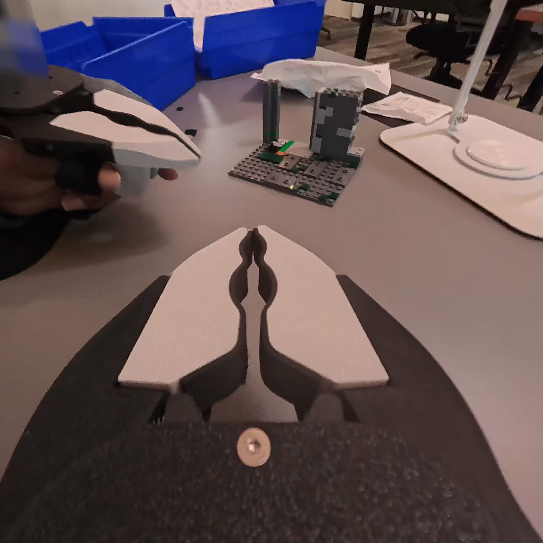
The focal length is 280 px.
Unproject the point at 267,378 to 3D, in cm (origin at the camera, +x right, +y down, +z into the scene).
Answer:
(-0.1, 2.8, 7.8)

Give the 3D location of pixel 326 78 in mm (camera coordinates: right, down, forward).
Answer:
(85, -302, 421)

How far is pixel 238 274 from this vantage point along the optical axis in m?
0.10

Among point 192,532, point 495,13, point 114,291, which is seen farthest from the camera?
point 495,13

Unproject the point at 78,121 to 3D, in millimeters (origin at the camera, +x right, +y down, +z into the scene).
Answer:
(-127, -99, 169)

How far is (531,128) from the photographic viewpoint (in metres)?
0.38

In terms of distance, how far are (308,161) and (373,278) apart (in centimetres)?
17.1

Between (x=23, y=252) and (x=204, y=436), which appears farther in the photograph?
(x=23, y=252)

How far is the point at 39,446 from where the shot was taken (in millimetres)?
53

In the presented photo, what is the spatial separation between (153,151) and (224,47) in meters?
0.47

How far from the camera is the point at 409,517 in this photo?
47 mm

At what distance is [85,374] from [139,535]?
36 mm

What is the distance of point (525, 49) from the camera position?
279.3 centimetres

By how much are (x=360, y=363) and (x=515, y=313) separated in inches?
7.98

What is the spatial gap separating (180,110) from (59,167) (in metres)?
0.33

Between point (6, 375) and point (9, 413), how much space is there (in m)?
0.03

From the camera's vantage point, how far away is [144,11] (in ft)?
2.78

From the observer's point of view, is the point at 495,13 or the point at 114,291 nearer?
the point at 114,291

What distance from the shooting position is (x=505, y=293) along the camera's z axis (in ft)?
0.73

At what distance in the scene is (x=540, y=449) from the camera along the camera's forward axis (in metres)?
0.16

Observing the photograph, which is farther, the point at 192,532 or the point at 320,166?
the point at 320,166

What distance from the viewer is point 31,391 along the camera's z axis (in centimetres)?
17.2

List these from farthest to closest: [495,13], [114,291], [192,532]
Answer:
1. [495,13]
2. [114,291]
3. [192,532]
